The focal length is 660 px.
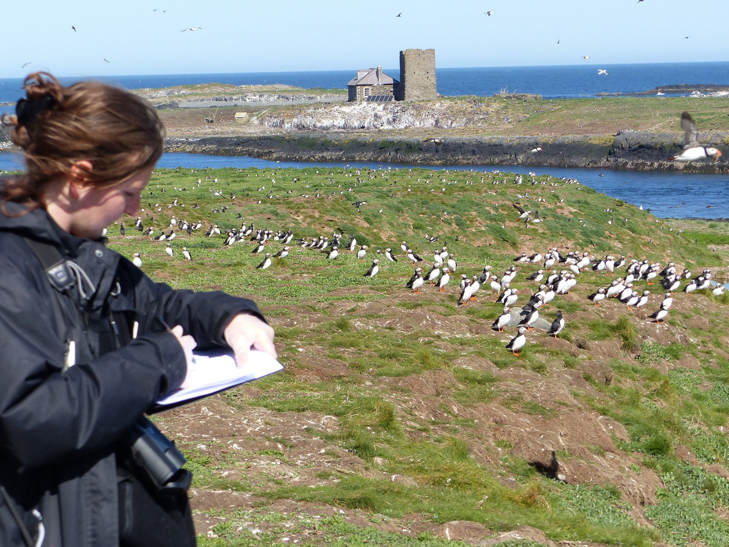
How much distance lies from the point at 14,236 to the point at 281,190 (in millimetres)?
44905

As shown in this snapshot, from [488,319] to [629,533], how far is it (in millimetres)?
10129

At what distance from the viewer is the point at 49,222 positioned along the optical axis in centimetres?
230

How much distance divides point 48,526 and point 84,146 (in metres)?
1.31

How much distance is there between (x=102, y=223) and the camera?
8.18 feet

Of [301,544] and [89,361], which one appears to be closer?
[89,361]

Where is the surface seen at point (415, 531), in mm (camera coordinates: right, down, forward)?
(584, 2934, 7484)

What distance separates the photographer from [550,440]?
484 inches

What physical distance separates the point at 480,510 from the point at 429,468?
135cm

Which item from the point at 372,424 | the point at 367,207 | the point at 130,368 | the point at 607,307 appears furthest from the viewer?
the point at 367,207

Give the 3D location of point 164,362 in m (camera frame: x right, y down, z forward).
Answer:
(-0.73, 0.32, 2.39)

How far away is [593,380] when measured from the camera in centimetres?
1617

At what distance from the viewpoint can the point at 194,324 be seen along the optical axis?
2818 mm

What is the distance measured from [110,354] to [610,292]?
22.9 meters

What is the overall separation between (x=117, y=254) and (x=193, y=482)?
578 cm

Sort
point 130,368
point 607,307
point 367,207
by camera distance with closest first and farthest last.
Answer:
point 130,368
point 607,307
point 367,207

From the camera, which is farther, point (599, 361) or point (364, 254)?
point (364, 254)

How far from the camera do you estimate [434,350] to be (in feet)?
50.2

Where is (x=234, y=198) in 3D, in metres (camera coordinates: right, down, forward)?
(-8.05, -4.65, 40.59)

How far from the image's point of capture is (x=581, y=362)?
16797mm

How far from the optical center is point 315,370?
42.1 ft

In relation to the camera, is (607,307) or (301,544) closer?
(301,544)

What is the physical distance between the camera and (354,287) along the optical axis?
68.3 feet
